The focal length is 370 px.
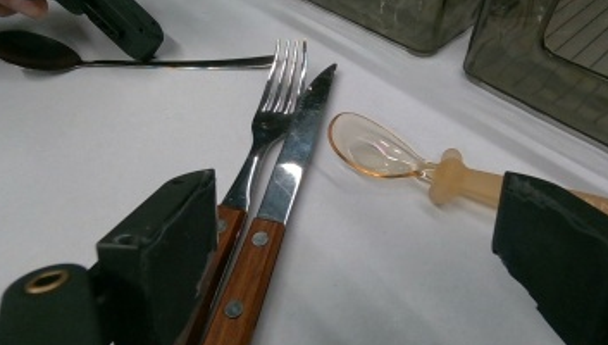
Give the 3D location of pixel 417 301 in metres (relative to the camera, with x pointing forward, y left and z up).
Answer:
(0.131, -0.040, -0.045)

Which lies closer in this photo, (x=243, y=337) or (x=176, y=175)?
(x=243, y=337)

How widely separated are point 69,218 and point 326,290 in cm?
11.9

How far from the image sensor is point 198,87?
0.220 metres

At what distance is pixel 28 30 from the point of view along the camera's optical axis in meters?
0.286

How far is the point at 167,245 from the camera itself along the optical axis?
0.069 metres

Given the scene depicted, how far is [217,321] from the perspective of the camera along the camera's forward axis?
0.123 metres

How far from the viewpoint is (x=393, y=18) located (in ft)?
0.706

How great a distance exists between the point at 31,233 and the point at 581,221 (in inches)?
7.78

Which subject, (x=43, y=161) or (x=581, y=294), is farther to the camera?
(x=43, y=161)

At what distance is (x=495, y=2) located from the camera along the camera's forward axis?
164 mm

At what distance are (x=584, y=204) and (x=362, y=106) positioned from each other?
13.1 cm

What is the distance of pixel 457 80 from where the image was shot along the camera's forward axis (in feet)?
0.662

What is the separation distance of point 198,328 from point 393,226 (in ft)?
0.264

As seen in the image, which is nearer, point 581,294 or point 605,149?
point 581,294

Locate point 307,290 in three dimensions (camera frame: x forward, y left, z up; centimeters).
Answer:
(13.8, -0.1, -4.3)

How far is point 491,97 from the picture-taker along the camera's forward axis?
192 mm
